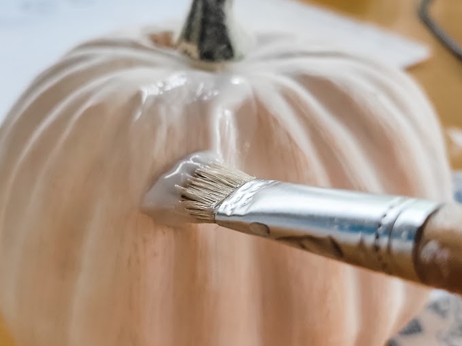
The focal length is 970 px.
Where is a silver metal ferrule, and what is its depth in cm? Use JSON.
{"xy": [331, 222], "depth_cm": 17.8}
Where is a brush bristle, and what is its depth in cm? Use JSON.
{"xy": [211, 189], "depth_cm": 20.5}
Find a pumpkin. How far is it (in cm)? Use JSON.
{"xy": [199, 279], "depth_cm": 21.9}
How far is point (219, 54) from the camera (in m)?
0.247
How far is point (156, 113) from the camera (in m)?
0.226
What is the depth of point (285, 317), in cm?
22.6
